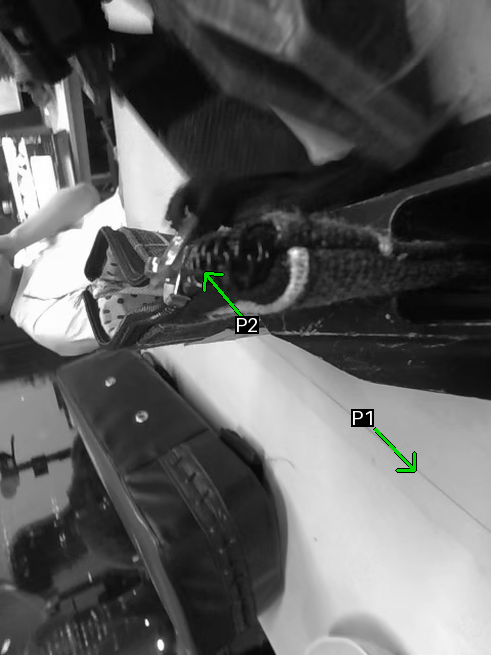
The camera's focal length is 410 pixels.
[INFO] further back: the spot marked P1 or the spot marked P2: the spot marked P1
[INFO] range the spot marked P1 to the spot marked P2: 0.212 m
